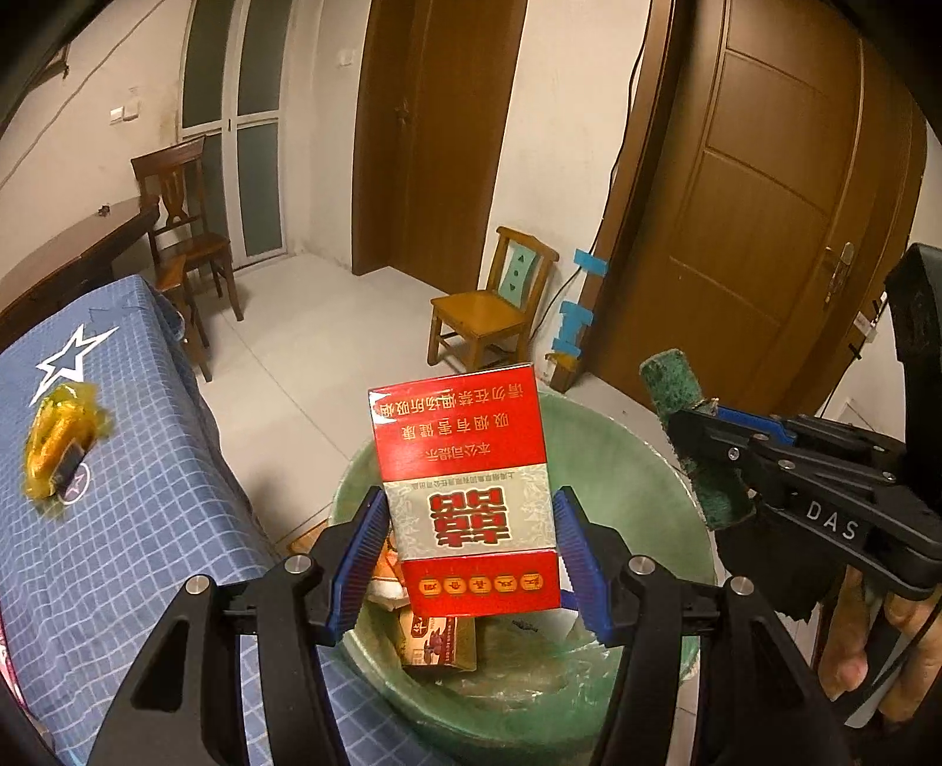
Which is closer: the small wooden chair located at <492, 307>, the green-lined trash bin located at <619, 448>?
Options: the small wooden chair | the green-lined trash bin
the green-lined trash bin
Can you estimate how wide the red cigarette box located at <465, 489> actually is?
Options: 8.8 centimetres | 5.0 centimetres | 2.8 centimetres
5.0 centimetres
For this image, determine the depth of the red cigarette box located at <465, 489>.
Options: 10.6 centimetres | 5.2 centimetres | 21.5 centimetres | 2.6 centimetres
10.6 centimetres
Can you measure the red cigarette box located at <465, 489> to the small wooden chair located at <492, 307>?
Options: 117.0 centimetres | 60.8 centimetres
117.0 centimetres
